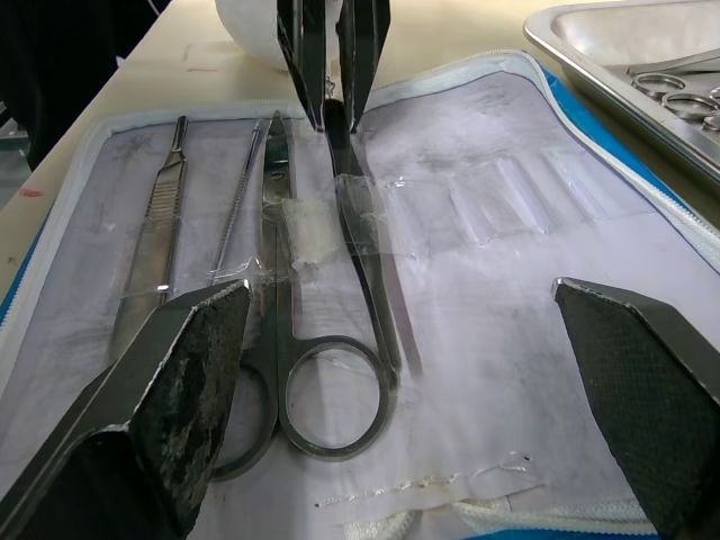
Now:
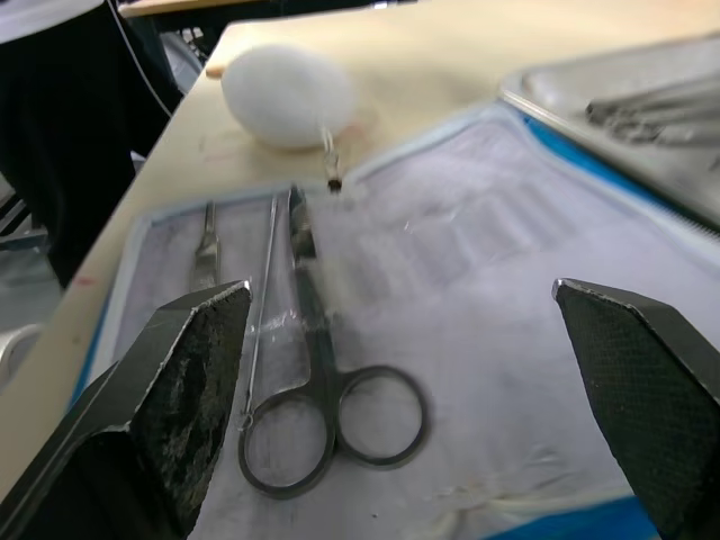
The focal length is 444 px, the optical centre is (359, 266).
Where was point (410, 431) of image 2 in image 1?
[365, 418]
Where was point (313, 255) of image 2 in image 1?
[287, 196]
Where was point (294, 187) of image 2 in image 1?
[277, 116]
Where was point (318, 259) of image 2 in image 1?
[294, 200]
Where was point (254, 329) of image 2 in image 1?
[213, 270]
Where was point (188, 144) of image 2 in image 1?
[170, 49]
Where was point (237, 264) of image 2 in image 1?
[204, 194]
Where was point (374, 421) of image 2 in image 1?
[328, 397]
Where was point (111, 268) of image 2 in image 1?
[60, 178]
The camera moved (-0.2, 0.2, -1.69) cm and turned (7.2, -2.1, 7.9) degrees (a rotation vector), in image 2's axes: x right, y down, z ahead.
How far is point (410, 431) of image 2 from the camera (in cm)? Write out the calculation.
Match in image 1: (365, 418)
Lens distortion: small
Corrected for the turn = (365, 418) rotated by (-7.2, 2.1, -7.9) degrees = (408, 480)
Disparity in y = 480 - 431 = 49 px
Pixels from centre = 480 - 266 = 214 px
Depth = (focal length * move down - pixels from centre * move ahead) / disparity = (444 * 0.2 - 214 * (-1.69)) / 49 = (88.8 - (-361.66)) / 49 = 450.46 / 49 = 9.2 cm
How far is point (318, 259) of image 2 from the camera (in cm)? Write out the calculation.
Match in image 1: (294, 200)
Lens distortion: small
Corrected for the turn = (294, 200) rotated by (-7.2, 2.1, -7.9) degrees = (307, 265)
Disparity in x = 307 - 318 = -11 px
Pixels from centre = 307 - 359 = -52 px
Depth = (focal length * move right - pixels from centre * move ahead) / disparity = (444 * (-0.2) - (-52) * (-1.69)) / (-11) = (-88.8 - 87.88) / (-11) = -176.68 / (-11) = 16.1 cm
